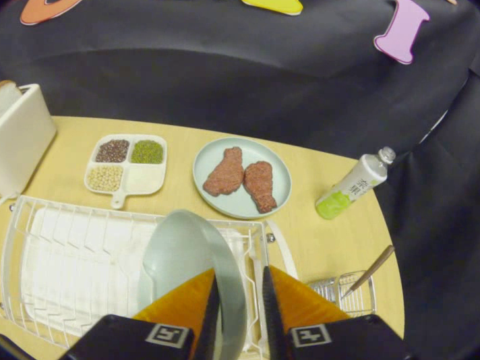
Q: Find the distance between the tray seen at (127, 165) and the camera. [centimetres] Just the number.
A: 38.1
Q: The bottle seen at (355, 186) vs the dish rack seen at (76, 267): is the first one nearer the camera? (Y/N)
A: N
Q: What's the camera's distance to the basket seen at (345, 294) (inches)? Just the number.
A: 12.3
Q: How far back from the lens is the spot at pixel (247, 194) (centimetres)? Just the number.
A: 42.1
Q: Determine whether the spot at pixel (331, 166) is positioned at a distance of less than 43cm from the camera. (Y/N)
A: N
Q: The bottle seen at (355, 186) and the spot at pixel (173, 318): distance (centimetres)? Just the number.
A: 36.4
